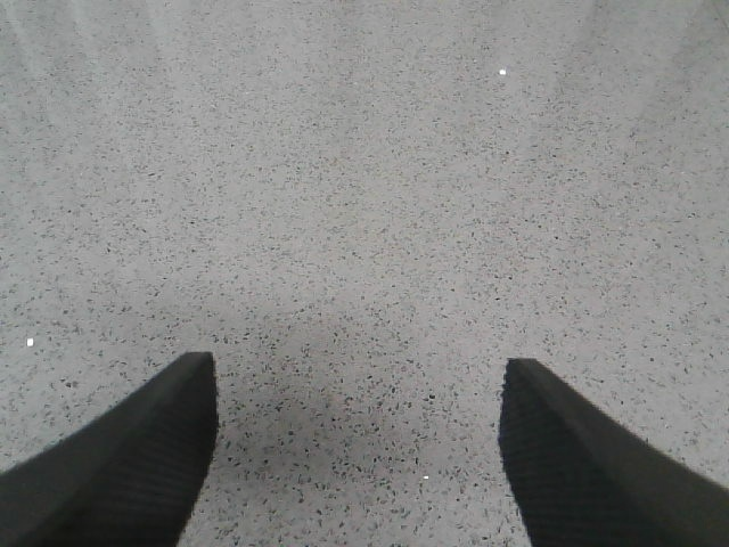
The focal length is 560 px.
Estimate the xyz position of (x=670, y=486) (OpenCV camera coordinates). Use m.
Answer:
(0.039, 0.028, 0.071)

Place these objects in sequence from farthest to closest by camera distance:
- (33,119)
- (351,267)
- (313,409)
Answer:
1. (33,119)
2. (351,267)
3. (313,409)

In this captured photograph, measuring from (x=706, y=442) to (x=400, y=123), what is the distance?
0.301 metres

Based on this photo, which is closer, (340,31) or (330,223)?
(330,223)

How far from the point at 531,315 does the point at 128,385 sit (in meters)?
0.242

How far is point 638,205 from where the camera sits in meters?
0.415

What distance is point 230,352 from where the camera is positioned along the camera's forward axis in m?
0.326

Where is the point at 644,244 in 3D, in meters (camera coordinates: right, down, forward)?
(0.197, -0.011, 0.394)

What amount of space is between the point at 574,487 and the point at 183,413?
0.195 feet

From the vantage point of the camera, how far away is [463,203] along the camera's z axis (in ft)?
1.336

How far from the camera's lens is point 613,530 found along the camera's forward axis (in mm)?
67

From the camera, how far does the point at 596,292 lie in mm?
367

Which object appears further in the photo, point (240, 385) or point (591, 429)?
point (240, 385)

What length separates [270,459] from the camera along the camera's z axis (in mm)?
291

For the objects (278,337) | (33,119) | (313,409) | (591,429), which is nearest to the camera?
(591,429)

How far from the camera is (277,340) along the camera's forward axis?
33.2cm

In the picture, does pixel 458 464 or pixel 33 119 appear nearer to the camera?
pixel 458 464

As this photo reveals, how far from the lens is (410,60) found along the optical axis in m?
0.507

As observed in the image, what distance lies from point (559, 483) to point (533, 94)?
0.456 m

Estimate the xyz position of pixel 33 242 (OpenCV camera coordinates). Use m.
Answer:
(-0.211, -0.012, 0.366)

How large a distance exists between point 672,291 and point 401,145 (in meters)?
0.216

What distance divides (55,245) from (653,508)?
0.381 metres

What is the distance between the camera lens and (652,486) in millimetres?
71
